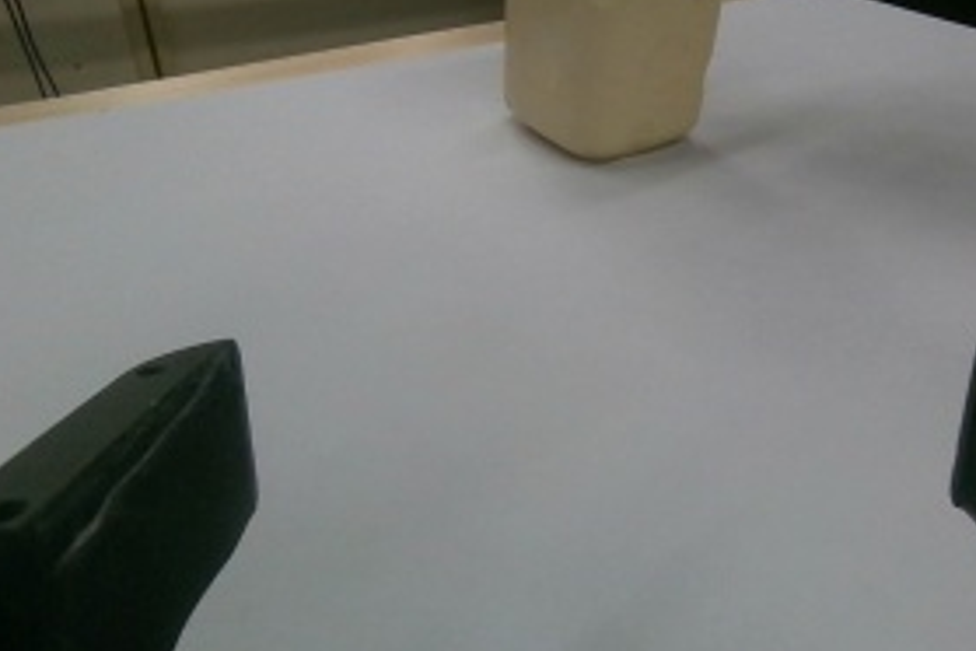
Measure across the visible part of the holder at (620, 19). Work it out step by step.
Real size ≈ 9.7 cm
Edge pixels: (505, 29), (715, 29)
Size in the image = 715 - 505 = 210 px
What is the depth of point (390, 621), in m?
0.172
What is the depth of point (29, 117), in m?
0.429
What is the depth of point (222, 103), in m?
0.401
